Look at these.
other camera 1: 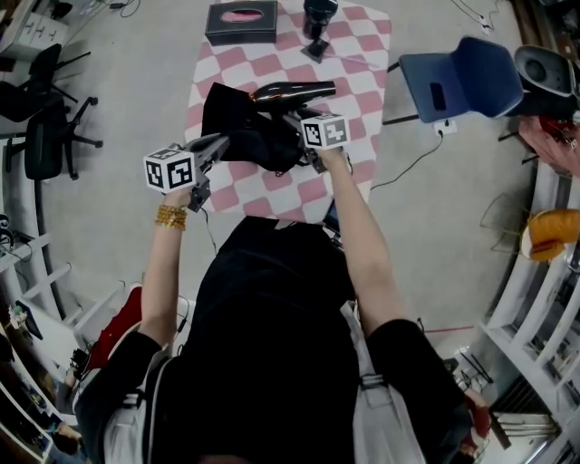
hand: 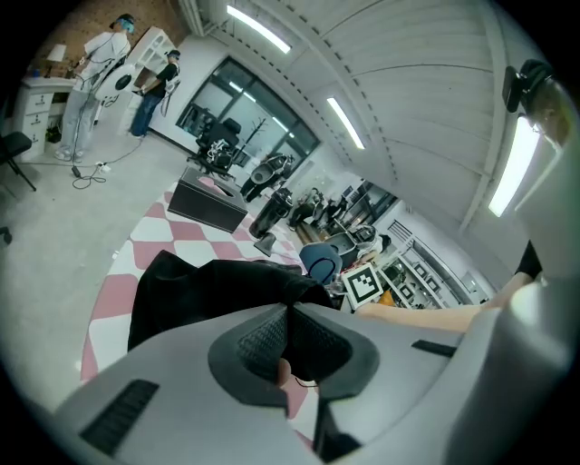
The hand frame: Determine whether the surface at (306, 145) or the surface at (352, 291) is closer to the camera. the surface at (352, 291)
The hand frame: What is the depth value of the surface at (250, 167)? 3.35 m
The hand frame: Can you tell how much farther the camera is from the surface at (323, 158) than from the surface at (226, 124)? 1.95 m
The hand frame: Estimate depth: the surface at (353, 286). 0.23 m
